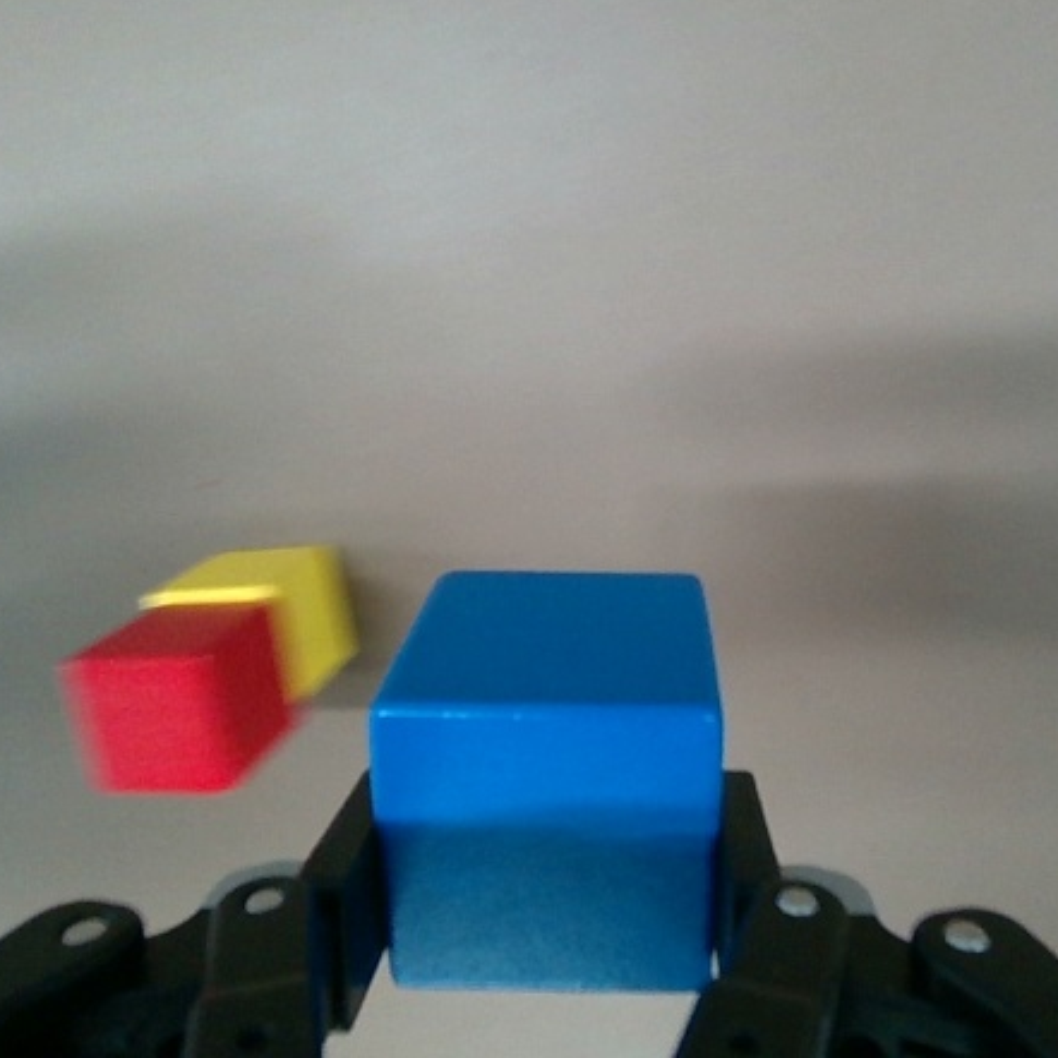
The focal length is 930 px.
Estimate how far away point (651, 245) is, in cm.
32.9
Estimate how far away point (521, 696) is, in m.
0.130
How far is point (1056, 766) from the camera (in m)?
0.360
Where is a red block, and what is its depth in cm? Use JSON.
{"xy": [178, 708], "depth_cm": 29.1}
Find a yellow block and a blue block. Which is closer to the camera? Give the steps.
Yellow block: at (296, 579), depth ≈ 35.7 cm
Blue block: at (548, 735), depth ≈ 12.8 cm
Comparison: 12.8 < 35.7
Answer: blue block
